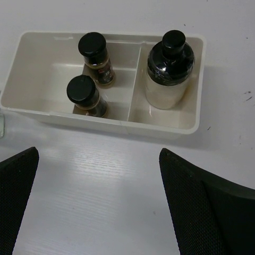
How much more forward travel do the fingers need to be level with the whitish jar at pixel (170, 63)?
About 137 mm.
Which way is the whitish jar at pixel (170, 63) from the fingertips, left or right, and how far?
Right: 82 mm.
